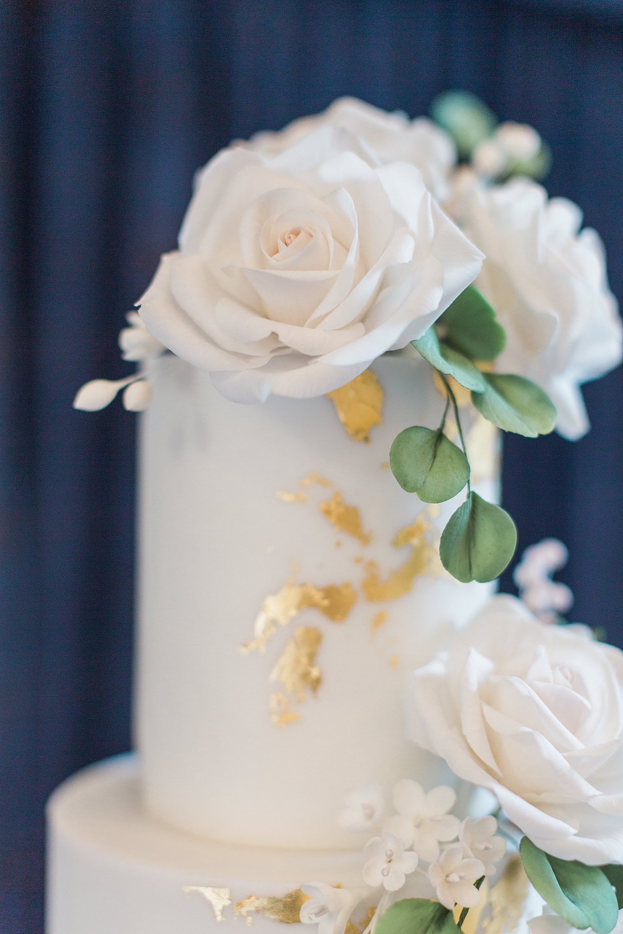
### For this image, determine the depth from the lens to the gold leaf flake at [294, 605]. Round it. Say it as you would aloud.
thirty-four centimetres

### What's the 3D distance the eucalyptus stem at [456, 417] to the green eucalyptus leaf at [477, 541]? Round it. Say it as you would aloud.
four centimetres

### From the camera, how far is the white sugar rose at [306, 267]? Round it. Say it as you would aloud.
thirty-two centimetres

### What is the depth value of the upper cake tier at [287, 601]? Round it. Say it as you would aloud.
thirty-four centimetres

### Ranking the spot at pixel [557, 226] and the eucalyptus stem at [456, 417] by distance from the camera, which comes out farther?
the spot at pixel [557, 226]

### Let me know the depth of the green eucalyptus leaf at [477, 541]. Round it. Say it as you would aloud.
thirty-three centimetres

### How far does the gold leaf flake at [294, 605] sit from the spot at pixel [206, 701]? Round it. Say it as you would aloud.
five centimetres

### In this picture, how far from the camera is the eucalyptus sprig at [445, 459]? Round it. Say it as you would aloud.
thirty-two centimetres

